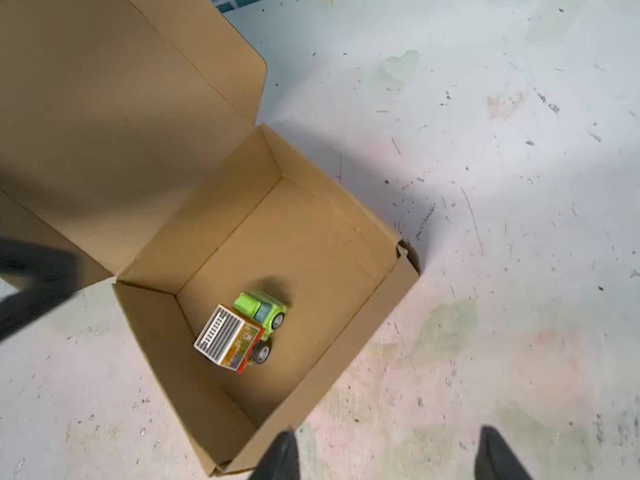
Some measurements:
Question: As the camera sees it, are both 'the gripper isn't right of the toy truck' and 'the toy truck isn't left of the gripper' true?
Answer: no

Question: Is it true that the part of the box near [65, 79] is anywhere but the left half of the image?
Answer: no

Question: If the robot shifts sideways to the camera's left, does it go away from or toward the box near [65, 79]?
Answer: toward

